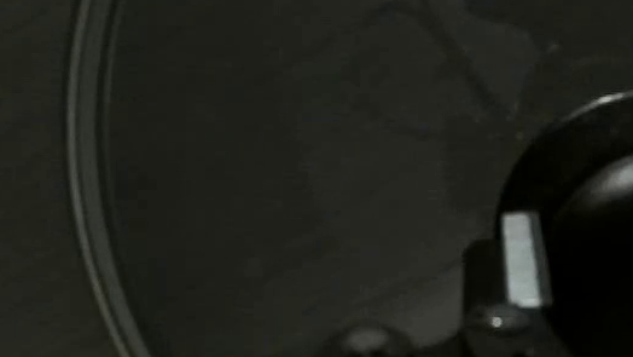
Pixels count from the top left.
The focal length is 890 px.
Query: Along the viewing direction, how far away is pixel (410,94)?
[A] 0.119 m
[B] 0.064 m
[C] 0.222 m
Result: [C] 0.222 m
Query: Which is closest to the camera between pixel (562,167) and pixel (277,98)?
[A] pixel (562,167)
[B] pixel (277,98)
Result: [A] pixel (562,167)
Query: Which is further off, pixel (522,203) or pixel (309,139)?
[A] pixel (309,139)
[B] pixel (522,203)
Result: [A] pixel (309,139)
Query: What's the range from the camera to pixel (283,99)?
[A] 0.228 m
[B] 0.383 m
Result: [A] 0.228 m
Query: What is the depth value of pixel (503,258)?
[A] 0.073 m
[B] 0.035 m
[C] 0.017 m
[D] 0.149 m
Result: [D] 0.149 m
